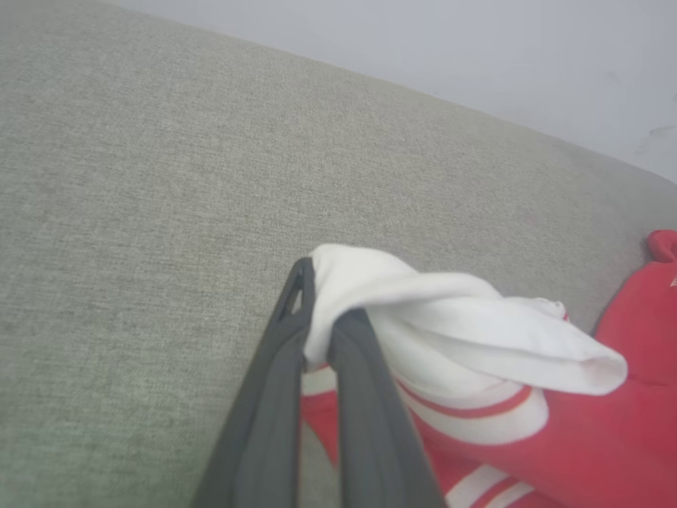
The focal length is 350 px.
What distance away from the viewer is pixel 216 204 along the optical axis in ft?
0.598

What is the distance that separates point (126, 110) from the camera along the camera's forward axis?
0.205 metres

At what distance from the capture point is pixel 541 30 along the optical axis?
0.502 m

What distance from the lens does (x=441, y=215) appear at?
235mm

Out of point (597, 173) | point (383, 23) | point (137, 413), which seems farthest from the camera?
point (383, 23)

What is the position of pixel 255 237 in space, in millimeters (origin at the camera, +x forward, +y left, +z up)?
(178, 43, 9)

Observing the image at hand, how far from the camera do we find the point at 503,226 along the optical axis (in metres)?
0.251

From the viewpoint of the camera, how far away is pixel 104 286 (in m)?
0.140

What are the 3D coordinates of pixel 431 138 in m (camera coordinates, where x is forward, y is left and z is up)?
(0.301, -0.081, 0.101)

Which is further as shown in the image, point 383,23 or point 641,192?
point 383,23

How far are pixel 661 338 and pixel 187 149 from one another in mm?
331

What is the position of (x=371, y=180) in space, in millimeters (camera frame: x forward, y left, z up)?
(235, -22, 51)

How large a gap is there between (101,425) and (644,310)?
32.5 centimetres

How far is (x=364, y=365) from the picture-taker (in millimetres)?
70

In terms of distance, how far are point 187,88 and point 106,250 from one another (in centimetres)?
14.7

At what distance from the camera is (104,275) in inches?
5.60

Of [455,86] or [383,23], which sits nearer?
[383,23]

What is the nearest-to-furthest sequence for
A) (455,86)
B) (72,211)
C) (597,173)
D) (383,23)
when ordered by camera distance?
(72,211) < (597,173) < (383,23) < (455,86)

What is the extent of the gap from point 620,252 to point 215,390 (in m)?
0.323

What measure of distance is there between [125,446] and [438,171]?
0.252 m

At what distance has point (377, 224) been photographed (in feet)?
0.694

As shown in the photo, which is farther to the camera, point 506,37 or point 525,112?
point 525,112

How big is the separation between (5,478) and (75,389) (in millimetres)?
30
